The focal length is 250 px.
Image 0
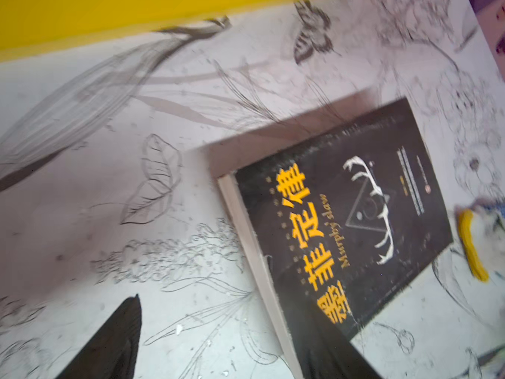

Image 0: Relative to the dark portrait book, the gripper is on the left.
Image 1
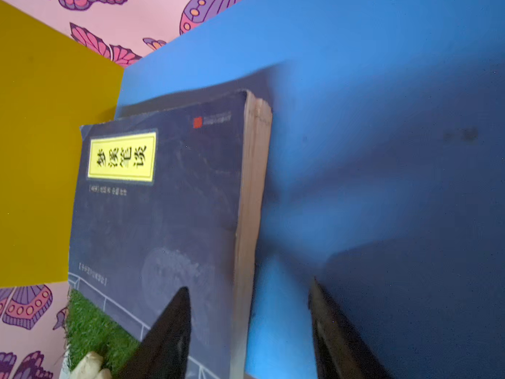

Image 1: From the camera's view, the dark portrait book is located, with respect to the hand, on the left.
